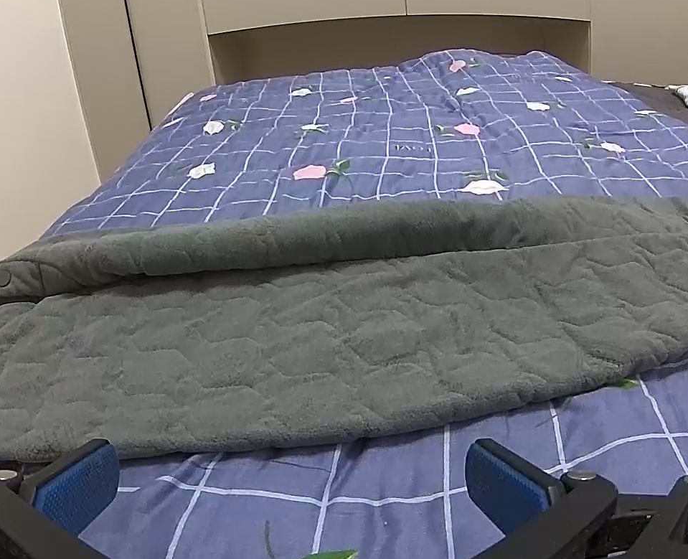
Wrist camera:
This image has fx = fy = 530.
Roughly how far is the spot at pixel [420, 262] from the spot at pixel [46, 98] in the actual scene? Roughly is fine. 1729 mm
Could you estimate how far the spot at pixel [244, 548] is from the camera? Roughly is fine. 236 mm
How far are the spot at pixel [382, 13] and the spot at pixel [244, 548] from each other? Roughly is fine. 1802 mm
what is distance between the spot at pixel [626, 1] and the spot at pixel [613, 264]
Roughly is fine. 1762 mm
